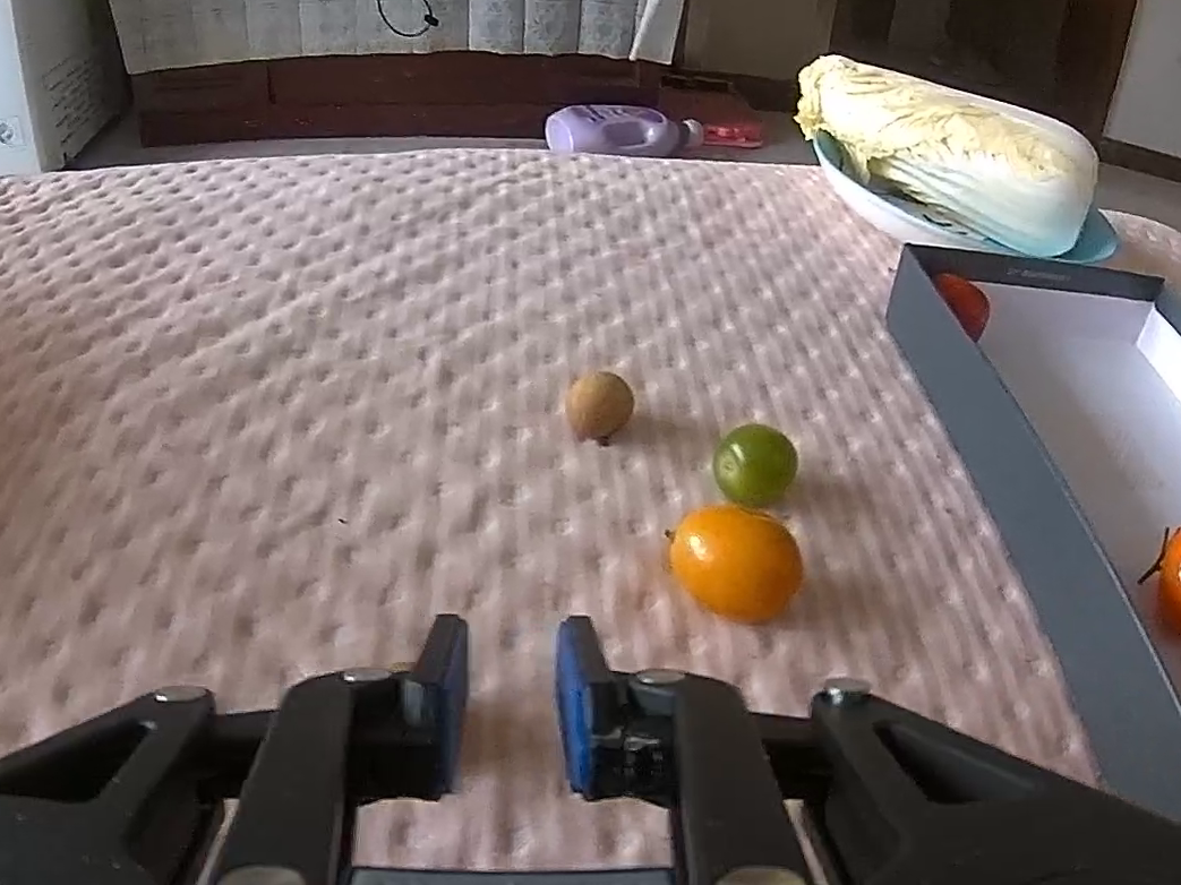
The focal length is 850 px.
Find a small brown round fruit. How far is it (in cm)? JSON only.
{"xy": [600, 401], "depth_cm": 29.4}
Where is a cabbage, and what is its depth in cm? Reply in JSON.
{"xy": [1009, 171], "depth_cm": 40.1}
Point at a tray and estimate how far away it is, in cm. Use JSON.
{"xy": [1103, 421], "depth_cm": 31.8}
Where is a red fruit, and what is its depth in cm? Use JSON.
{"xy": [952, 283], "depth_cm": 33.9}
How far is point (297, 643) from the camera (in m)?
0.231
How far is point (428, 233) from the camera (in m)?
0.417
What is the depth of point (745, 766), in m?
0.082
